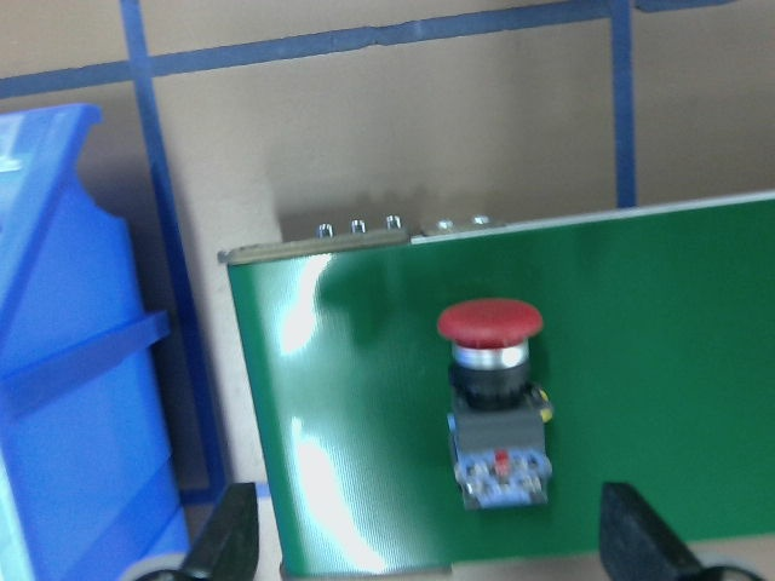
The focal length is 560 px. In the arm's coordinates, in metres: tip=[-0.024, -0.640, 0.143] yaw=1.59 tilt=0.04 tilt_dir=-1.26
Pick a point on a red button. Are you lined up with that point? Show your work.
Red button: pixel (482, 323)
Spot straight below the gripper: (427, 402)
Gap right in the picture ~ 0.023 m
Gap up in the picture ~ 0.036 m
Picture right, in the arm's axes = (cos(yaw), sin(yaw)) = (cos(1.59), sin(1.59)) = (-0.019, 1.000)
Picture up, in the arm's axes = (-sin(yaw), cos(yaw)) = (-1.000, -0.019)
Move = gap right * picture right + gap up * picture up = 0.023 * (-0.019, 1.000) + 0.036 * (-1.000, -0.019) = (-0.036, 0.022) m
New position = tip + move = (-0.024, -0.640) + (-0.036, 0.022) = (-0.060, -0.618) m
Distance to move = sqrt((-0.036)**2 + 0.022**2) = 0.042 m
Lined up (within 0.02 m)? 0.042 >= 0.02, so no
